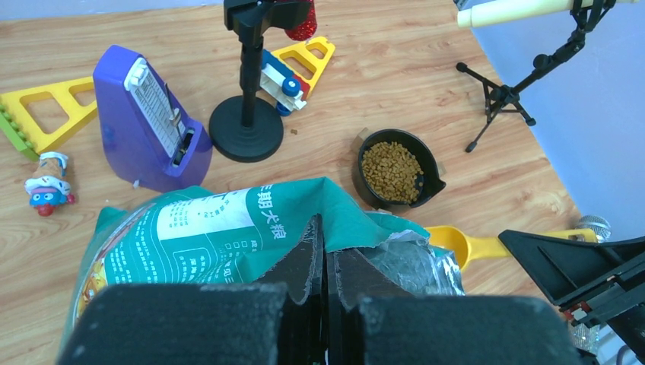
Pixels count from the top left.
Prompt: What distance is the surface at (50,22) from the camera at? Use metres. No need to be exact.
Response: 0.48 m

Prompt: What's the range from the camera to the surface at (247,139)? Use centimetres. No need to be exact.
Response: 48 cm

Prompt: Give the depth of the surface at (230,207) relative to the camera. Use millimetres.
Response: 167 mm

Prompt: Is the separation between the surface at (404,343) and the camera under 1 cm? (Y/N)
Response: N

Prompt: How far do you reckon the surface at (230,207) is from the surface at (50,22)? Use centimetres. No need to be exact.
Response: 54 cm

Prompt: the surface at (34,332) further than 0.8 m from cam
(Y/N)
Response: N

